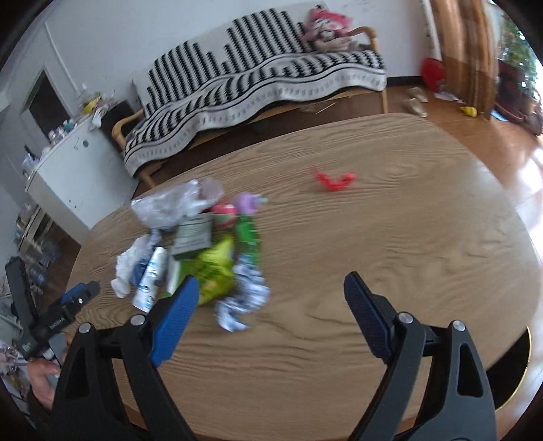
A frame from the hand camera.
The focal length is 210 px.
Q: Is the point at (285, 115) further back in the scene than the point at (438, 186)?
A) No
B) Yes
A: B) Yes
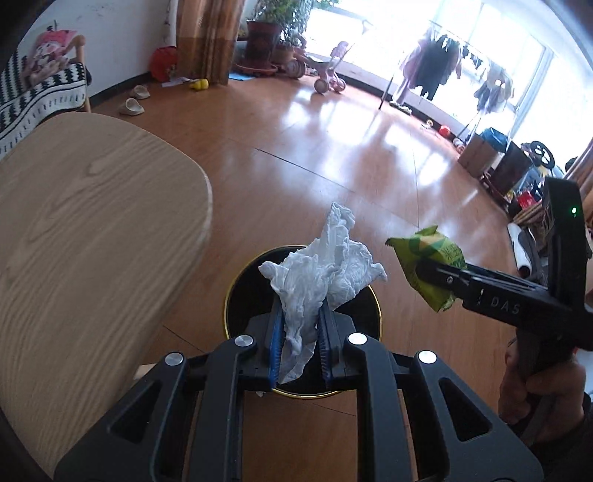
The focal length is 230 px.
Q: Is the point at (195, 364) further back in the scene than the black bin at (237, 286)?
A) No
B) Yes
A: A) No
